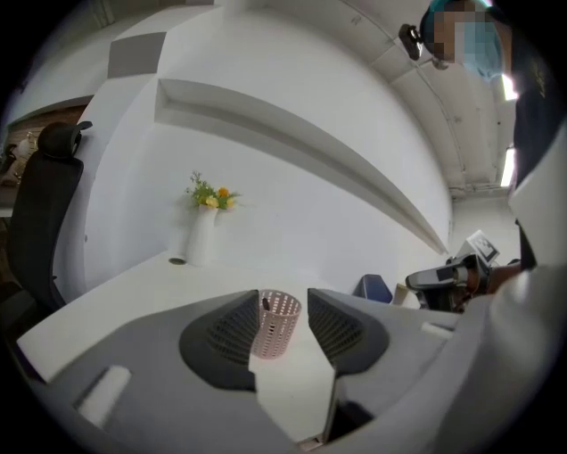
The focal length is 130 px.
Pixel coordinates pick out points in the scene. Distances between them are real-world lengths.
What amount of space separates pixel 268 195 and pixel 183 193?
38.7cm

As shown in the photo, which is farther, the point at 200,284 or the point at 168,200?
the point at 168,200

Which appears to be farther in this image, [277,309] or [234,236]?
[234,236]

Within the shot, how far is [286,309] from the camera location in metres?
0.236

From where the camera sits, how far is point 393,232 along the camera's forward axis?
3.292 ft

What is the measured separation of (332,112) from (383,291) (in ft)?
4.117

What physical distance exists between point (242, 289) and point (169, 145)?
699mm

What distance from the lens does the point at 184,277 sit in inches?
13.58

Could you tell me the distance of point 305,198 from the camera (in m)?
0.688

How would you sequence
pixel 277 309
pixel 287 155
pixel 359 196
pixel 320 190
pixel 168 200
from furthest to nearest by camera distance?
pixel 359 196 > pixel 320 190 > pixel 287 155 > pixel 168 200 > pixel 277 309

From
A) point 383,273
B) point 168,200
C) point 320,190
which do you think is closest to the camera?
point 168,200

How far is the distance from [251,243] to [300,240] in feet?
0.821

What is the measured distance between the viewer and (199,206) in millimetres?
473

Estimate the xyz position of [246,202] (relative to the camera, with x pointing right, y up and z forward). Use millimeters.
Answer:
(-167, 113, 591)

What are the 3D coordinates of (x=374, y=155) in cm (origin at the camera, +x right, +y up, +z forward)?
(54.9, 42.9, 65.9)

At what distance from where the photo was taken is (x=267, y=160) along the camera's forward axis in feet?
2.009

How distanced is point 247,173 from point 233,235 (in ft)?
0.962

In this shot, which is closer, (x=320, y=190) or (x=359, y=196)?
(x=320, y=190)

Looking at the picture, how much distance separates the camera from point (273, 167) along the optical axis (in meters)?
0.624

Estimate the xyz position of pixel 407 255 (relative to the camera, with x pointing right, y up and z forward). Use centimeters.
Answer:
(136.9, -31.8, 115.3)

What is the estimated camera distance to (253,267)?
614mm

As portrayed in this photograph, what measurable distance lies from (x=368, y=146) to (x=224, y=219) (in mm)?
881

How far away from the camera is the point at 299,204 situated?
0.678m
